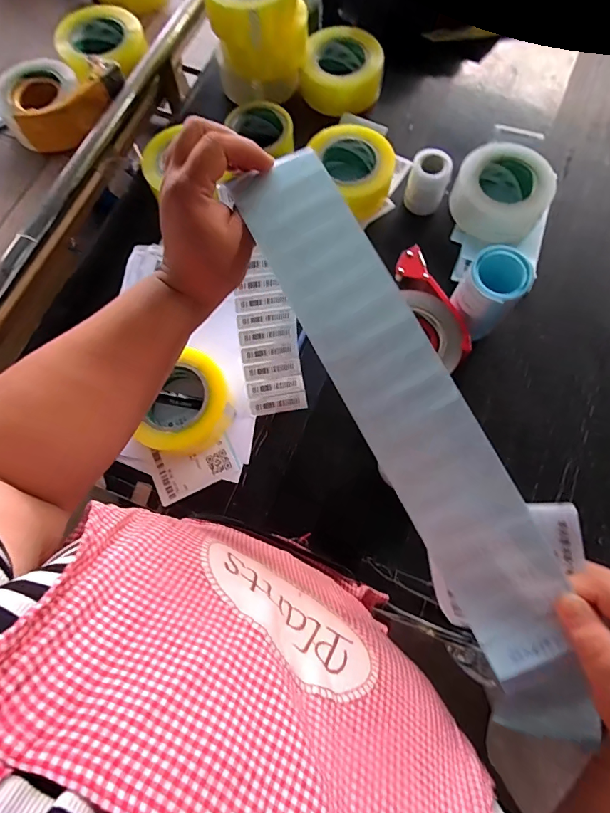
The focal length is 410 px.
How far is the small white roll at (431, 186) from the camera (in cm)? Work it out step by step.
Endpoints: (438, 149), (416, 215)
True size ≈ 9.7 cm
Size in pixels = √((438 − 416)² + (215 − 149)²) = 70 px
Depth = focal length × true size / size in pixels = 410 × 9.7 / 70 = 56.8 cm
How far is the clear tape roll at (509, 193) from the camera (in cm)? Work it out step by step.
Endpoints: (449, 194), (555, 194)
True size ≈ 14.4 cm
Size in pixels = 555 − 449 = 106 px
Depth = focal length × true size / size in pixels = 410 × 14.4 / 106 = 55.7 cm
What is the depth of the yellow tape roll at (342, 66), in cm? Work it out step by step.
Endpoints: (339, 26), (339, 118)
True size ≈ 14.3 cm
Size in pixels = 118 − 26 = 92 px
Depth = focal length × true size / size in pixels = 410 × 14.3 / 92 = 63.7 cm
